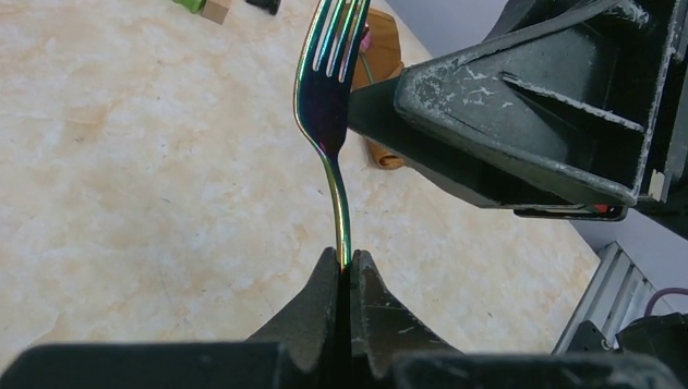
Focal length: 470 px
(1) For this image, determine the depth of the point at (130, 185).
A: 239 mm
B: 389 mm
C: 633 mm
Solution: B
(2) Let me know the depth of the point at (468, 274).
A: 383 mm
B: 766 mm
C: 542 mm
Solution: C
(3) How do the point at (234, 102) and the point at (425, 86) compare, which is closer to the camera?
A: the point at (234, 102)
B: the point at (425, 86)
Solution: B
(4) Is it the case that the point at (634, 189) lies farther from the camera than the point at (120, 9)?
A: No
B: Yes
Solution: A
